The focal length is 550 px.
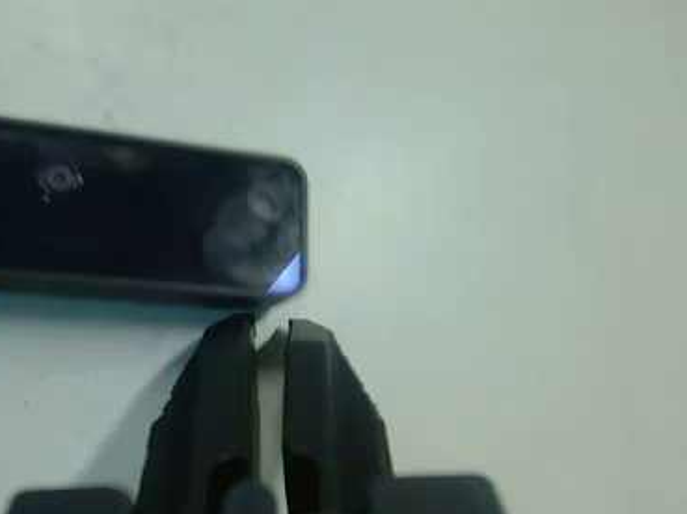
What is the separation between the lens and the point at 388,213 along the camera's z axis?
0.135 meters

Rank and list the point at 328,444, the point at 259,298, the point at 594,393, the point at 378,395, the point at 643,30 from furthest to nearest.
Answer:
the point at 643,30 → the point at 594,393 → the point at 378,395 → the point at 259,298 → the point at 328,444

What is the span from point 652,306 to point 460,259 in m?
0.058

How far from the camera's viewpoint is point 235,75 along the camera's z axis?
0.423ft

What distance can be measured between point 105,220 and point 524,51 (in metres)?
0.119

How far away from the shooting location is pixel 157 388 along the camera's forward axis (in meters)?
0.105

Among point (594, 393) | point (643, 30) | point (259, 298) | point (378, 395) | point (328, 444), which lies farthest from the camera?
point (643, 30)

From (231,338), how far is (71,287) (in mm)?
30

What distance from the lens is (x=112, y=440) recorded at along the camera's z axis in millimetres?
99

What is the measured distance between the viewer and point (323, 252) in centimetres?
12.6

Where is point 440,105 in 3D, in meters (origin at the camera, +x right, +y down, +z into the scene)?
(0.023, -0.036, 0.147)

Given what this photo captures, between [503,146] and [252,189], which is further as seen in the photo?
[503,146]

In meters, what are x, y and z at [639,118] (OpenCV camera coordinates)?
(0.079, -0.036, 0.171)

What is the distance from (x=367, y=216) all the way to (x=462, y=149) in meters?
0.032

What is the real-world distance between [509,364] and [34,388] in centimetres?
10.6

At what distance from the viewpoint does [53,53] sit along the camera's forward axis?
0.376 feet

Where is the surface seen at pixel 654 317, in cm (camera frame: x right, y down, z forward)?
(8.1, 1.7, 15.7)

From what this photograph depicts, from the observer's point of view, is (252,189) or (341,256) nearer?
(252,189)

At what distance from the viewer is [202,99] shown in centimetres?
12.4

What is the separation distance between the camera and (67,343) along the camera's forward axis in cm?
10.0

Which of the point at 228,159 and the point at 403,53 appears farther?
the point at 403,53

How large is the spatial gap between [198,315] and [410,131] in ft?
0.224

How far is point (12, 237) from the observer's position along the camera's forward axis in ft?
0.283
